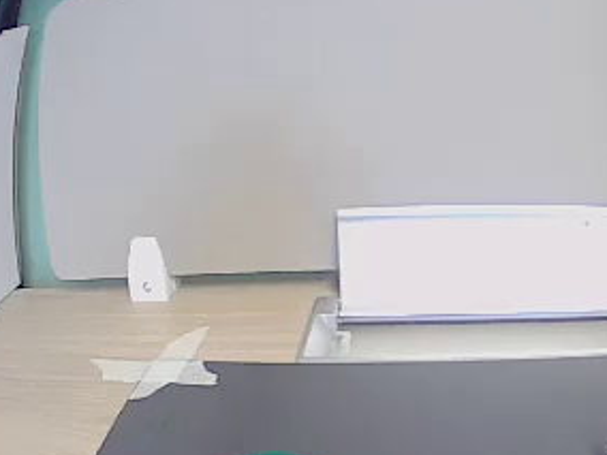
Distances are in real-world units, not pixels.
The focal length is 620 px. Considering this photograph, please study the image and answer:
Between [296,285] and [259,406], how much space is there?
0.634ft

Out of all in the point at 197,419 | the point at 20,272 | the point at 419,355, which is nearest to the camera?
the point at 197,419

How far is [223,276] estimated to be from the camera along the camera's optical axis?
58.0 centimetres

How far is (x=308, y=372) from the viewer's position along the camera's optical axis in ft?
1.30

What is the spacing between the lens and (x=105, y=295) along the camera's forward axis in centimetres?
57.7

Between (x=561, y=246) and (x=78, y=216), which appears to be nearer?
(x=561, y=246)

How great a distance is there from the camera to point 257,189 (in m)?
0.51

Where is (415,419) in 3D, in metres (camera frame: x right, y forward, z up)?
(0.062, 0.332, -0.110)

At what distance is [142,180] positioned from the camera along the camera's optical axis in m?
0.53

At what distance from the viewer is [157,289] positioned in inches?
21.47

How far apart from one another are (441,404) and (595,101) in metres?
0.28

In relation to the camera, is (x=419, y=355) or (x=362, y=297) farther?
(x=362, y=297)

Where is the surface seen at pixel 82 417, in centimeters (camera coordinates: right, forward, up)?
(-17.0, 36.4, -12.3)

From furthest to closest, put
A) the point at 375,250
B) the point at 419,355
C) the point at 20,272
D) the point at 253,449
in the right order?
the point at 20,272 → the point at 375,250 → the point at 419,355 → the point at 253,449

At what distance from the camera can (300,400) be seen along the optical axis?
0.37 m

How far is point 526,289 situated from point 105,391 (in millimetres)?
352

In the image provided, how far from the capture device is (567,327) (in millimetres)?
448

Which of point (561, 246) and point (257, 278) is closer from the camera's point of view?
point (561, 246)

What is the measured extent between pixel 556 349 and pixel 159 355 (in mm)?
307

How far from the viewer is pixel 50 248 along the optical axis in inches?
22.87

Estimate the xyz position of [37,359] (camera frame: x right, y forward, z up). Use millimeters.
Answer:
(-260, 455, -104)

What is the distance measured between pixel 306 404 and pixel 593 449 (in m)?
0.17

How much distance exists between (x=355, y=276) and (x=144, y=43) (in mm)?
299
